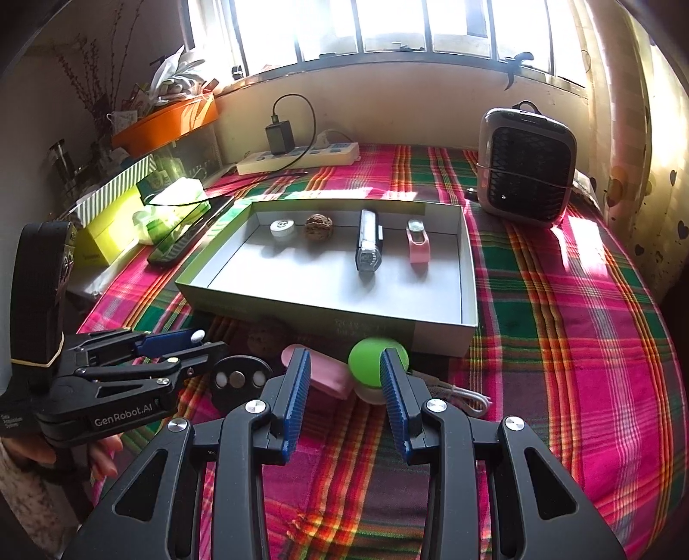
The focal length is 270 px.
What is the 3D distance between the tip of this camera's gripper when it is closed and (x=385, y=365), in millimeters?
28

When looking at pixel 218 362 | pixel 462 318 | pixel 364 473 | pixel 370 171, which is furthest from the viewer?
pixel 370 171

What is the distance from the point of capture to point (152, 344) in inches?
6.27

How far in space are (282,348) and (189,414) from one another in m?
0.091

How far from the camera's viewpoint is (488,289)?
0.670ft

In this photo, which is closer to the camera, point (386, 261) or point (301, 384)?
point (301, 384)

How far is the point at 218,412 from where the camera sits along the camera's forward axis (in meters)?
0.158

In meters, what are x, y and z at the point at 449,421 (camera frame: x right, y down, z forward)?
(0.033, 0.041, 0.069)

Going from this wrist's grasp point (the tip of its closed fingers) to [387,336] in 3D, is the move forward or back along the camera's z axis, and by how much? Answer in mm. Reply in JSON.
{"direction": "forward", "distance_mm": 37}

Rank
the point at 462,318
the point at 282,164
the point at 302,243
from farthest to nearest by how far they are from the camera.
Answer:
the point at 282,164 → the point at 302,243 → the point at 462,318

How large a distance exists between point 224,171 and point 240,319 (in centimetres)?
53.1

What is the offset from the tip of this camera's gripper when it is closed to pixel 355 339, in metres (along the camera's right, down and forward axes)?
(0.008, -0.001, 0.050)

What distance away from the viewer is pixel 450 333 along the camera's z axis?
148mm

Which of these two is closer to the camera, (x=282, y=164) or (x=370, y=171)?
(x=370, y=171)

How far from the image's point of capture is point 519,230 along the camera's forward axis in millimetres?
252

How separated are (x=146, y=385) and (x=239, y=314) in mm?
113

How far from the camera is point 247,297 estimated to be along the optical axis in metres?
0.182

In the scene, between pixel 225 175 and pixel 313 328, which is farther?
pixel 225 175

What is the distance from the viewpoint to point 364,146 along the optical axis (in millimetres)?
523

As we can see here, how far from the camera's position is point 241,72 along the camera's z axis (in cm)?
45.3

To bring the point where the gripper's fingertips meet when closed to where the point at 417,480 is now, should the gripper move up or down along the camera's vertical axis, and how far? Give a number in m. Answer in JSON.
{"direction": "down", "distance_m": 0.071}

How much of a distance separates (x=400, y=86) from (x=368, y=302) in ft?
1.588

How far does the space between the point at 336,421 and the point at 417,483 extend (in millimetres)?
63

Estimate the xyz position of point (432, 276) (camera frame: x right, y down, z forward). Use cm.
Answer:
(7.8, -1.1, 22.1)

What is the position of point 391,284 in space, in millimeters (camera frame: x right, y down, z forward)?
(41, -3, 221)

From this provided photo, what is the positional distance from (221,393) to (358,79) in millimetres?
588

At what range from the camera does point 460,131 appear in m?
0.450
